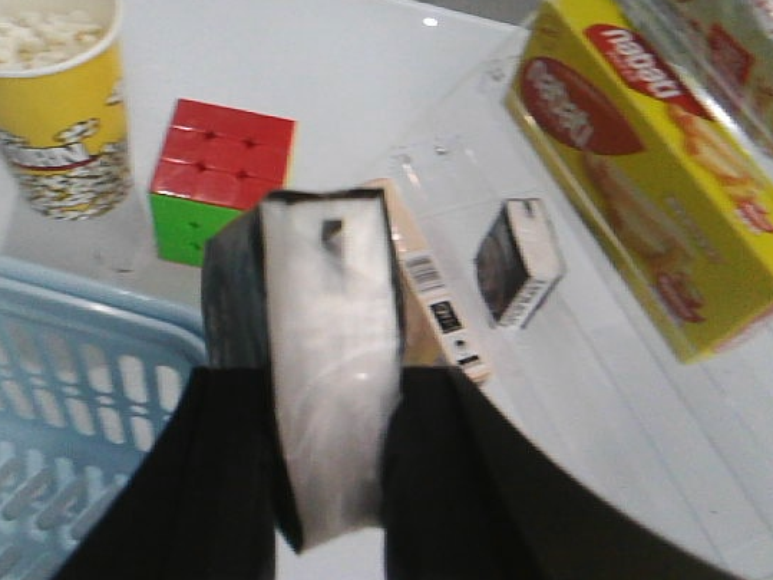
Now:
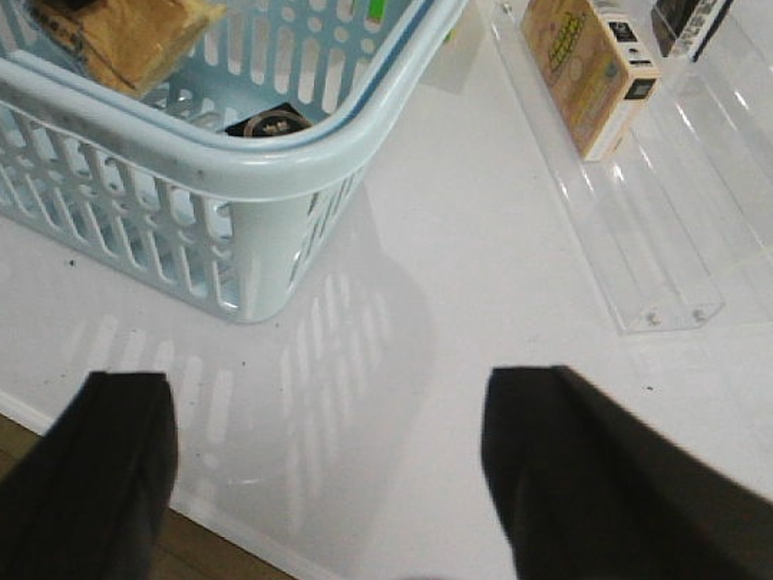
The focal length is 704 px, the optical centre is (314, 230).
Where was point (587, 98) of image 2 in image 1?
hidden
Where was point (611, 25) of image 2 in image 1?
[433, 308]
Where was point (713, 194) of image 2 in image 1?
[559, 431]
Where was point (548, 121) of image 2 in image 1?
hidden
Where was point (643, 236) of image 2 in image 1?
hidden
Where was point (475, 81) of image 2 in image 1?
hidden
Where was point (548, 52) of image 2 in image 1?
hidden
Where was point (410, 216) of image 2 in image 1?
hidden
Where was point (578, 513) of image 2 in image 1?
on the gripper
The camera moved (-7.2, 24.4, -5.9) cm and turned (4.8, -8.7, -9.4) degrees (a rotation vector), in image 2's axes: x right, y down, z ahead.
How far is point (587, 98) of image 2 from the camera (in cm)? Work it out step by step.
Same point in image 1: hidden, so can't triangulate
Depth ≈ 51.0 cm
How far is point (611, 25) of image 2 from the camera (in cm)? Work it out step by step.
Same point in image 1: (433, 308)
Lens distortion: small
Without the rotation = (433, 308) rotated by (-4.8, 8.7, 9.4) degrees = (529, 401)
Parallax in y = 401 - 25 = 376 px
Pixels from centre = 401 - 230 = 171 px
Depth = (focal length × move down - pixels from centre × move ahead) / parallax = (704 × 24.4 - 171 × (-5.9)) / 376 = (17177.6 - (-1008.9)) / 376 = 18186.5 / 376 = 48.4 cm
